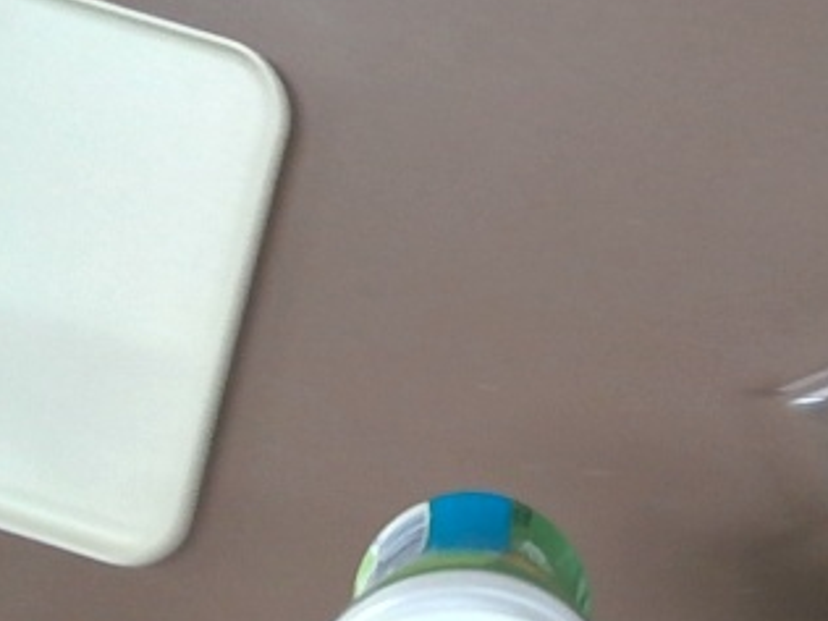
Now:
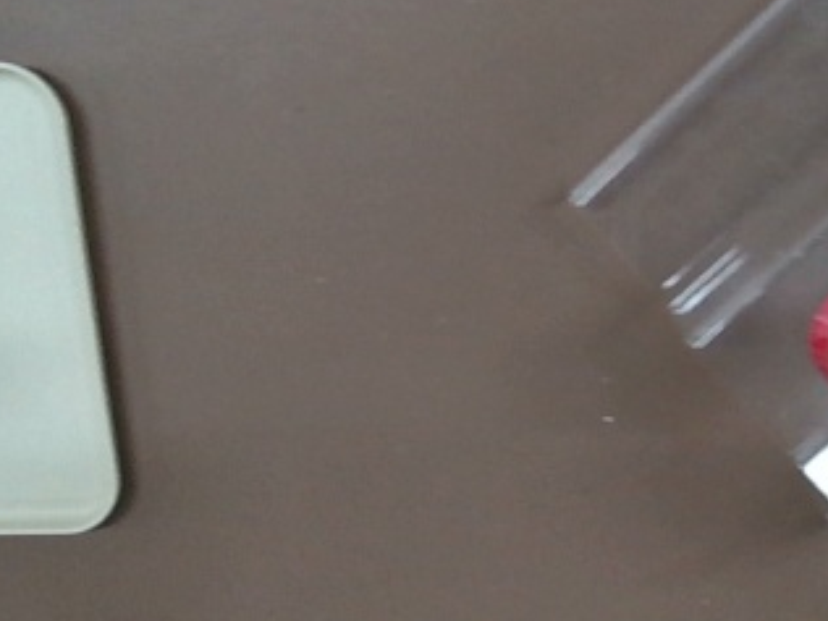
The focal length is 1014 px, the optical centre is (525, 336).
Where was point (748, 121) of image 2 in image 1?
out of view
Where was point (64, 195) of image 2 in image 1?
[246, 201]
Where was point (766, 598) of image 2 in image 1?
out of view
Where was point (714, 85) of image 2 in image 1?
out of view
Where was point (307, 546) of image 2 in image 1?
out of view
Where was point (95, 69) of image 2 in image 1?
[334, 84]
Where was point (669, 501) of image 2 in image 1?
out of view
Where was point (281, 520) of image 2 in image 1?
out of view
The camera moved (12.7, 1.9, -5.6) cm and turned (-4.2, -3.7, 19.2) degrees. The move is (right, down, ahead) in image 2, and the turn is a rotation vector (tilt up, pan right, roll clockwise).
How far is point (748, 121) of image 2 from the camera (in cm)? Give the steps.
In image 1: out of view, so can't triangulate
Estimated depth ≈ 51.7 cm
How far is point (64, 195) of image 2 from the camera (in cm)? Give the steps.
In image 1: (246, 201)
Lens distortion: small
With the camera's turn undone = (246, 201) rotated by (4.2, 3.7, -19.2) degrees = (271, 217)
Disparity in x = 271 - 64 = 207 px
Pixels from centre = 271 - 525 = -254 px
Depth = (focal length × move right - pixels from centre × move ahead) / disparity = (1014 × 12.7 - (-254) × (-5.6)) / 207 = (12877.8 - 1422.4) / 207 = 11455.4 / 207 = 55.3 cm
